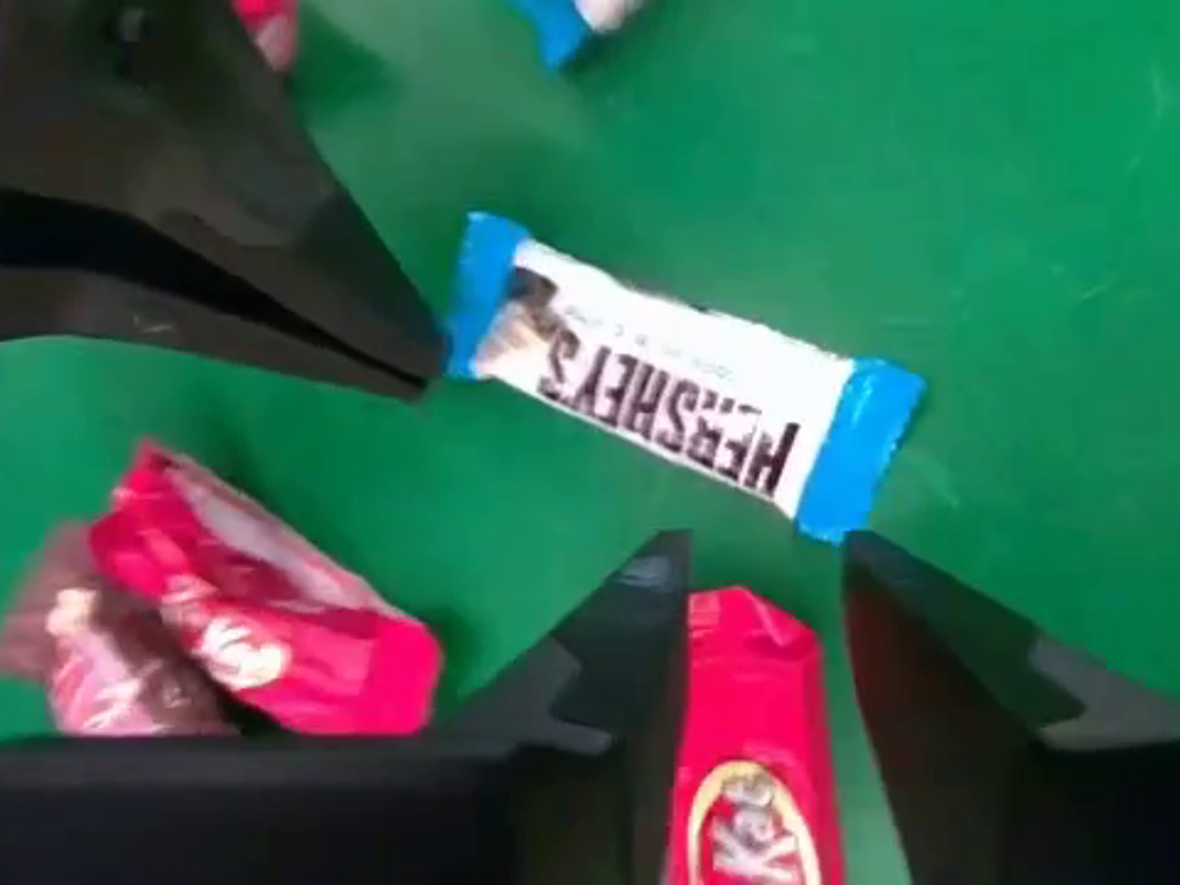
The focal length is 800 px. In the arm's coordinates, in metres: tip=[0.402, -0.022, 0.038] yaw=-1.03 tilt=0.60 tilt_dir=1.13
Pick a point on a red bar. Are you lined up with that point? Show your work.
Red bar: at (748, 736)
Going straight down, the gripper lands at: (843, 568)
Offset right in the image ~ -0.014 m
Offset up in the image ~ -0.028 m
Image right, in the arm's axes = (cos(yaw), sin(yaw)) = (cos(-1.03), sin(-1.03)) = (0.515, -0.857)
Image up, in the arm's axes = (-sin(yaw), cos(yaw)) = (0.857, 0.515)
Move = offset right * image right + offset up * image up = -0.014 * (0.515, -0.857) + (-0.028) * (0.857, 0.515) = (-0.031, -0.002) m
Target = tip + move = (0.402, -0.022) + (-0.031, -0.002) = (0.371, -0.024) m
Distance to move = sqrt((-0.031)**2 + (-0.002)**2) = 0.031 m
Lined up (within 0.02 m)? 0.031 >= 0.02, so no
